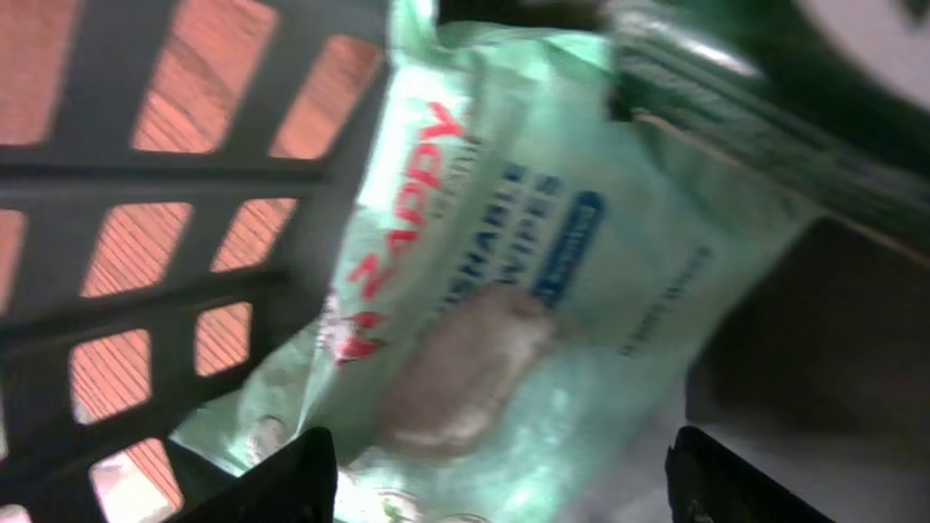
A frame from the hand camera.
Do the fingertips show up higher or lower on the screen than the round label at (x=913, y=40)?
lower
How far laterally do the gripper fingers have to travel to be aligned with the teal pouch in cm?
right: 0.4 cm
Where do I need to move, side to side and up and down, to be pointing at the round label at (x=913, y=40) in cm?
right: 3.9 cm and up: 7.2 cm
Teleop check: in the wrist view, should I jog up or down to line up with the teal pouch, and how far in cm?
up: 5.0 cm
